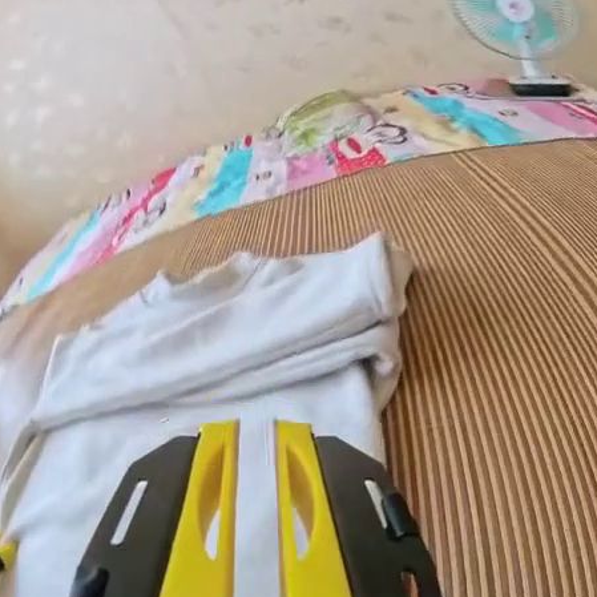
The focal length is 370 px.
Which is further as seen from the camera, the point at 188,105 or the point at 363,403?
the point at 188,105

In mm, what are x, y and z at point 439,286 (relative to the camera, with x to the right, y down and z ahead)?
(175, -22, 462)

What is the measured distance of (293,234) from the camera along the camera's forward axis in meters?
0.708

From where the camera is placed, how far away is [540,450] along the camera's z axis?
0.258 m

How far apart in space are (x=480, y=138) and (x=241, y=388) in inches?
35.33

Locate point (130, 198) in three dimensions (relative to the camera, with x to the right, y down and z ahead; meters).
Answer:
(-0.730, -0.494, 1.617)

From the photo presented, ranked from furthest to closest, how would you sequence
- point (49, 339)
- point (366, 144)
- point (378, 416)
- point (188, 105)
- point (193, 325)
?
point (188, 105), point (366, 144), point (49, 339), point (193, 325), point (378, 416)

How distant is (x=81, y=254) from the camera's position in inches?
49.13

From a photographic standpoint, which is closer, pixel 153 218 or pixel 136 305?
pixel 136 305

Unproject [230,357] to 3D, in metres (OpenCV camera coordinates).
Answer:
(-0.074, 0.062, 0.402)

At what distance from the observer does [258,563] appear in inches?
9.03

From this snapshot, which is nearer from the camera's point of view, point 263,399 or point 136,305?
point 263,399

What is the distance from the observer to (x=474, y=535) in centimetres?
21.6

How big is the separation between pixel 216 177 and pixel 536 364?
3.954ft

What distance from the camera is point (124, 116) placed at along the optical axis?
164.6 cm

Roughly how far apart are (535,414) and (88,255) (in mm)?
1318

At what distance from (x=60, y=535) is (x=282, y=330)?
339mm

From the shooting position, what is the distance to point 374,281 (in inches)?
14.07

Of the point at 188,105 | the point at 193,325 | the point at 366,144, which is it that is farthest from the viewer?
the point at 188,105

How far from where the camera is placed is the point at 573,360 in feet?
1.054

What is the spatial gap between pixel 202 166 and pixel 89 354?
3.753 feet

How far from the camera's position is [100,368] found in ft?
1.652

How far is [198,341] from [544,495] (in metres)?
0.412
